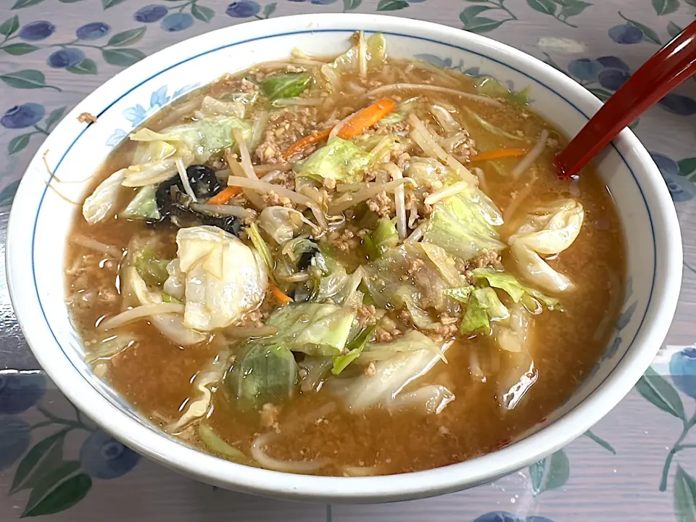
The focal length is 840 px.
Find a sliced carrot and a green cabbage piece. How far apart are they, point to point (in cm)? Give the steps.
Sliced carrot: pixel (499, 154), depth ≈ 32.0 cm
Green cabbage piece: pixel (199, 135), depth ≈ 31.7 cm
Offset across the image ≈ 11.4 cm
Depth offset = 32.0 - 31.7 = 0.3 cm
Total distance = sqrt(offset across the image^2 + depth offset^2) = sqrt(11.4^2 + 0.3^2) = 11.4 cm
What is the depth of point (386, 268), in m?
0.282
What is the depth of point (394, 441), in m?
0.254
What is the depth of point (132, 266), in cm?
28.2
